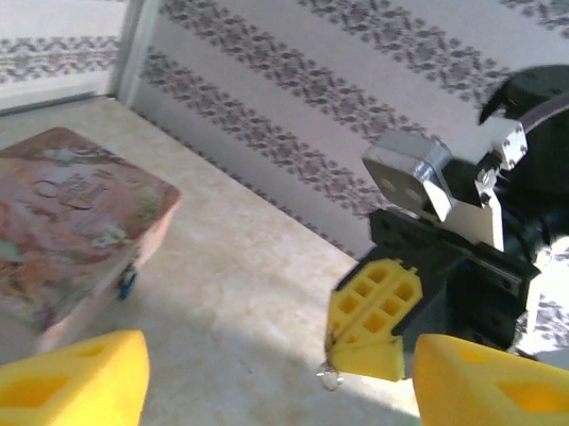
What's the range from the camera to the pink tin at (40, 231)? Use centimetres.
37.7 cm
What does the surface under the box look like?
It is a pale cream surface with a slightly mottled look.
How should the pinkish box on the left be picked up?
Grip it firmly by its opposite sides and keep it level so that the lid stays shut.
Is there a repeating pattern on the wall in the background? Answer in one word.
Yes
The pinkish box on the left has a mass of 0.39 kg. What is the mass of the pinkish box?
0.39 kg
